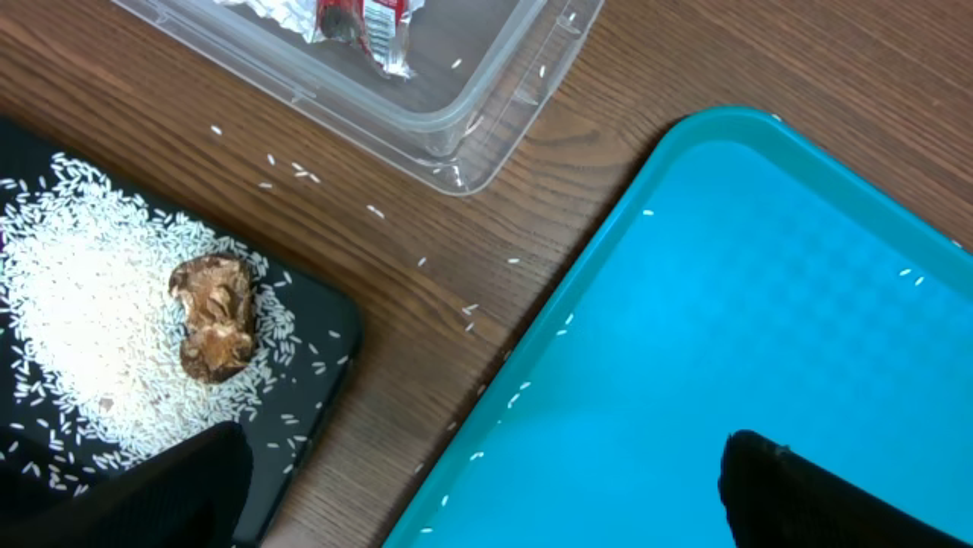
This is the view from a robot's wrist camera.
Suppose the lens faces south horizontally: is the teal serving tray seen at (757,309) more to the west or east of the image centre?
west
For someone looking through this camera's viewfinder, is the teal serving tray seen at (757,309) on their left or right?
right
